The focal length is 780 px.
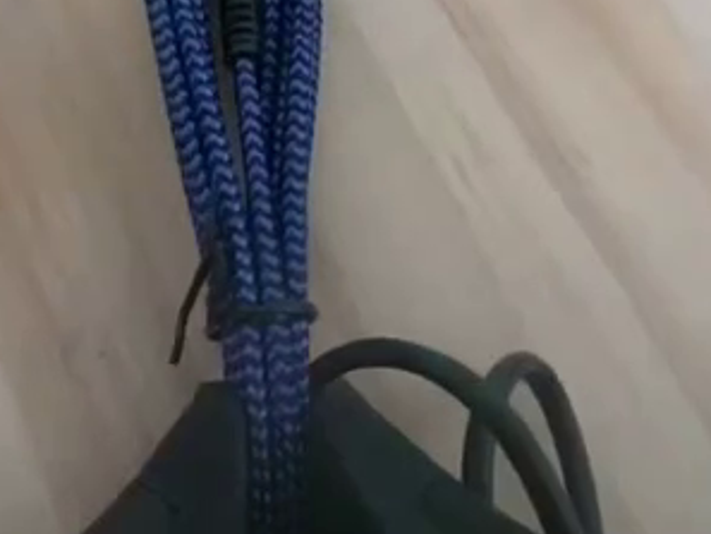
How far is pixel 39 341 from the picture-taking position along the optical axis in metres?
0.106

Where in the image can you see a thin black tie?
(242,314)

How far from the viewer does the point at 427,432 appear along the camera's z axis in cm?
11.4

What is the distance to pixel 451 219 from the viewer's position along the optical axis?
11.9 centimetres

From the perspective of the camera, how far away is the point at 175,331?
109mm

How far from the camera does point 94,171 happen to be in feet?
0.369

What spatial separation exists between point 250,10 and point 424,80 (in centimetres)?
3.1

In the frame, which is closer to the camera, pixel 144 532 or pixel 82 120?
pixel 144 532

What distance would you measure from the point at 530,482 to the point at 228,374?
42 mm

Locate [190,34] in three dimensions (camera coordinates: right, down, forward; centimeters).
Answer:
(-2.2, -3.1, 10.1)

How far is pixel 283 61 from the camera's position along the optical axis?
106 mm

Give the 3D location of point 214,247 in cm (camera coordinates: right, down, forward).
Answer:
(-1.8, -0.2, 9.6)

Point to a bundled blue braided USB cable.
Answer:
[252,111]

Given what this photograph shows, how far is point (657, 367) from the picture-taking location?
119 mm

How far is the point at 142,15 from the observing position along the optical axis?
11.9 centimetres

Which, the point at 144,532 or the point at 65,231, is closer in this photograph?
the point at 144,532

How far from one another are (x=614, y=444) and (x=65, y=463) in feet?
0.249

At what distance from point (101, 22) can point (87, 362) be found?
0.176ft
